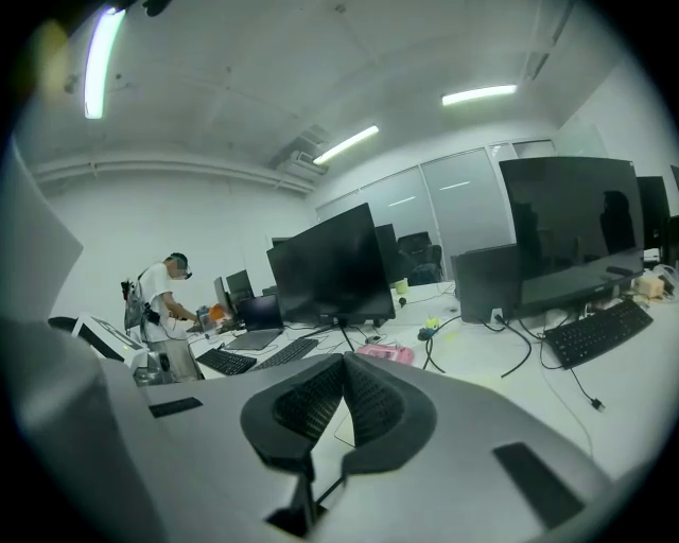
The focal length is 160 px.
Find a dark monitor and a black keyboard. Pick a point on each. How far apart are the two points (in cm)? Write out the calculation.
Dark monitor: pixel (329, 270), depth ~ 61.1 cm
Black keyboard: pixel (225, 363), depth ~ 57.8 cm
Gap across the image ~ 62.8 cm
Depth gap = 61.1 - 57.8 = 3.3 cm
Straight-line distance = sqrt(gap across the image**2 + depth gap**2) = sqrt(62.8**2 + 3.3**2) = 62.9 cm
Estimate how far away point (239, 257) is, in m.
2.53
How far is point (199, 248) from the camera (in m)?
2.02
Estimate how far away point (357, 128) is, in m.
2.77
